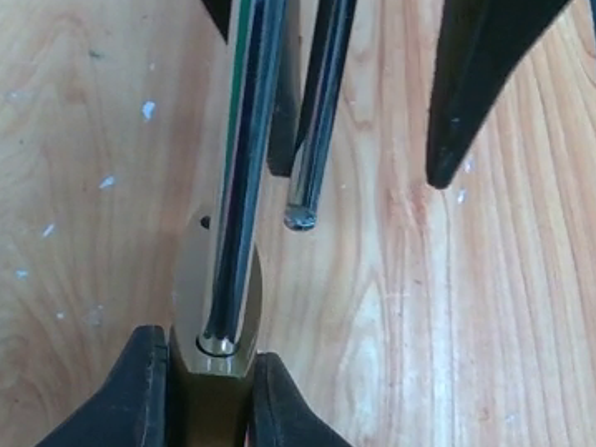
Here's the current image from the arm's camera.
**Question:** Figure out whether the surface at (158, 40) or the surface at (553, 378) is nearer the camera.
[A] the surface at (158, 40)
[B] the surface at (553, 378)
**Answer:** [B] the surface at (553, 378)

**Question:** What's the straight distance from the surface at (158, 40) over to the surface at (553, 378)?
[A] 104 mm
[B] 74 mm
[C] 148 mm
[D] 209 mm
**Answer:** [C] 148 mm

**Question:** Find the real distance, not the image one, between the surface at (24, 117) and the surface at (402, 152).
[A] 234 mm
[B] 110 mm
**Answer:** [B] 110 mm

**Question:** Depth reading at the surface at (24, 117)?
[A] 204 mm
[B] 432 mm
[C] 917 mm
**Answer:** [A] 204 mm

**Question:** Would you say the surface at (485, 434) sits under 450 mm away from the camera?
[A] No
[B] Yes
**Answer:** [B] Yes

